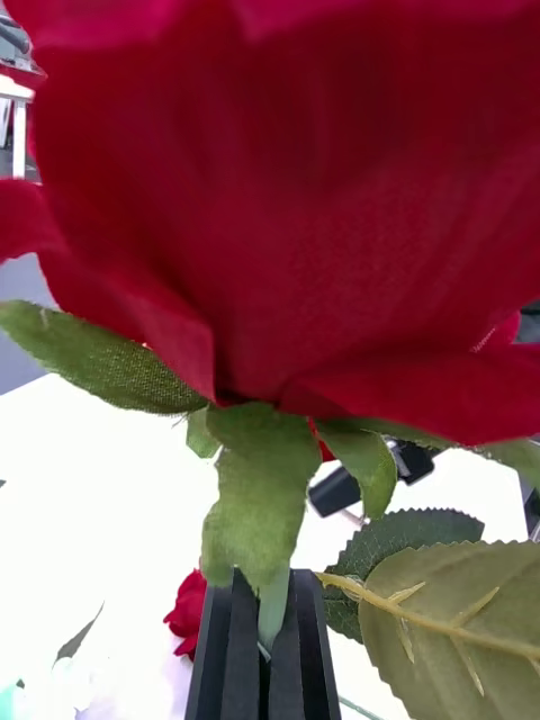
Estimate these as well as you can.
Input: Looking at this photo, is the point at (72, 606) or the point at (444, 485) farther from where the picture was taken?
A. the point at (72, 606)
B. the point at (444, 485)
Output: B
Input: I'd like the distance from the camera to the point at (18, 638).
A. 14.1 inches
B. 7.0 inches
Output: A
Input: The point at (171, 435) is how far from the camera?
A. 24.4 inches
B. 12.5 inches
Output: A
